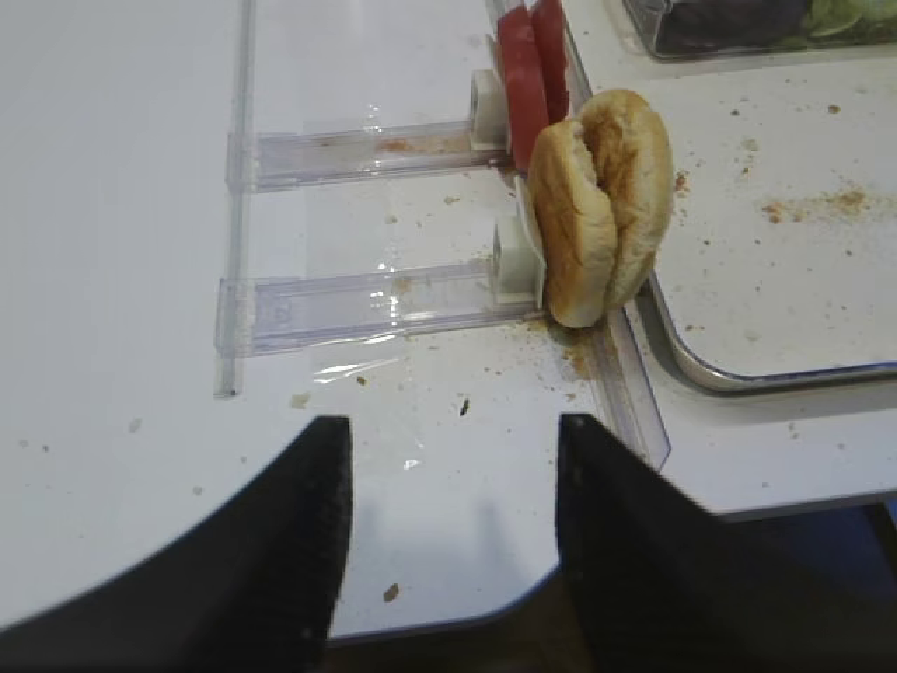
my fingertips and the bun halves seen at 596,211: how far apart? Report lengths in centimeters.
15.9 cm
